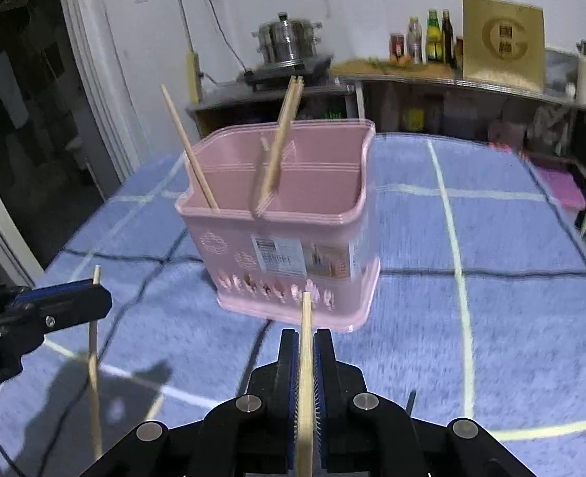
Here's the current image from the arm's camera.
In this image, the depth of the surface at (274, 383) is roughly 8.5 cm.
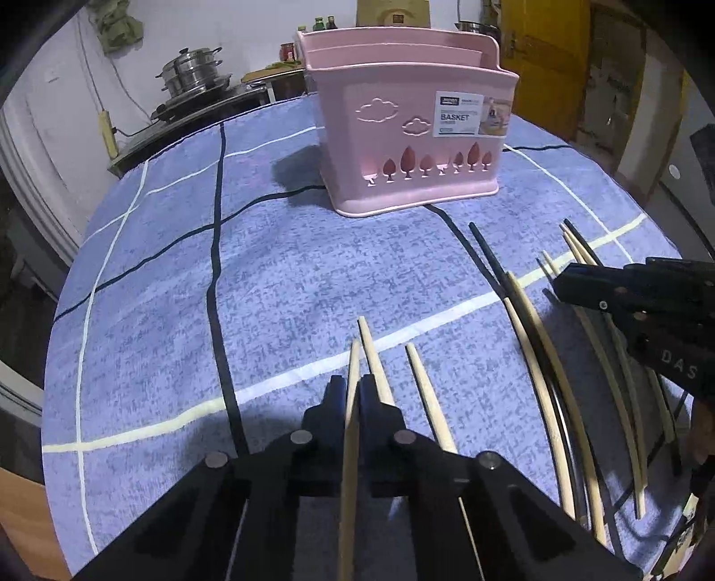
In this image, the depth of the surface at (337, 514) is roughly 9.5 cm.
